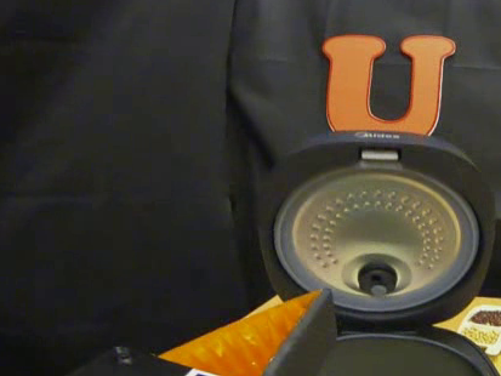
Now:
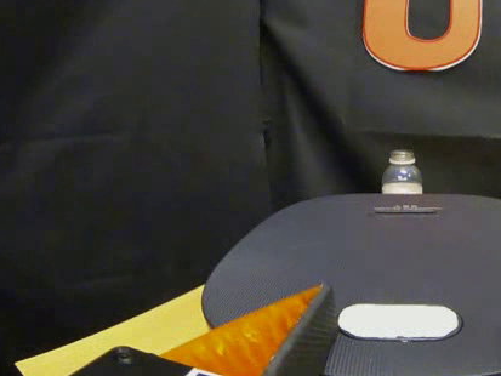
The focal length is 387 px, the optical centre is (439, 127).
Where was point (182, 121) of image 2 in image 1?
[153, 186]
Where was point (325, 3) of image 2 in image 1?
[290, 73]
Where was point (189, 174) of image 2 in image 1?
[161, 235]
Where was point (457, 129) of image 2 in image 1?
hidden
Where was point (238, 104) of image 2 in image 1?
[205, 169]
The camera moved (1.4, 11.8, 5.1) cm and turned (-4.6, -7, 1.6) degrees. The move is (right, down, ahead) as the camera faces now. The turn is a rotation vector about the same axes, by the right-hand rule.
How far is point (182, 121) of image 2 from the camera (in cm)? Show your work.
Same point in image 1: (153, 186)
Lens distortion: too large to triangulate
Depth by eye: about 68.5 cm
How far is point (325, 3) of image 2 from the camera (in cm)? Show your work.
Same point in image 1: (290, 73)
Lens distortion: too large to triangulate
Depth by eye: about 81.4 cm
